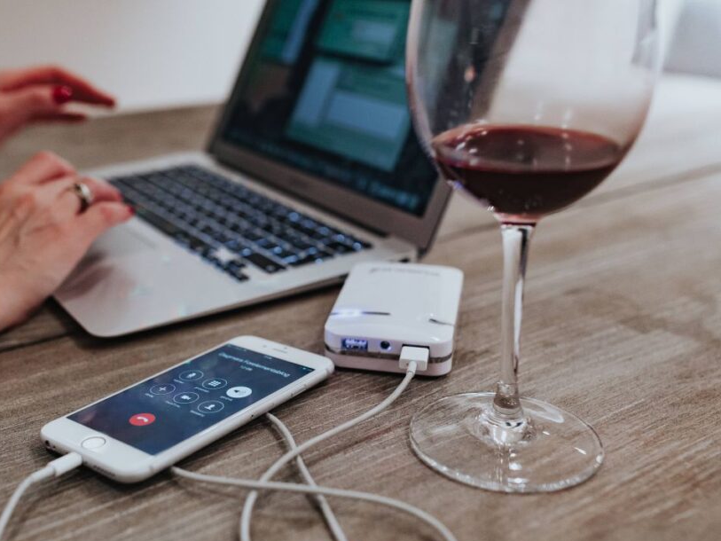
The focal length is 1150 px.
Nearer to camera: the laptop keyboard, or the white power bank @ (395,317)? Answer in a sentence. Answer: Comparing the laptop keyboard and the white power bank @ (395,317), the smaller distance from the camera belongs to the white power bank.
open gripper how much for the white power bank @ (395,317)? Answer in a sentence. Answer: To fit around the white power bank @ (395,317), the fingers should spread 6.1 cm.
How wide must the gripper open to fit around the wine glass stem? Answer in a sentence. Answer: The wine glass stem has a width of 0.8 cm.
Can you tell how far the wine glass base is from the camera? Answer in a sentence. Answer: Measured from the camera, the wine glass base is 44.0 cm away.
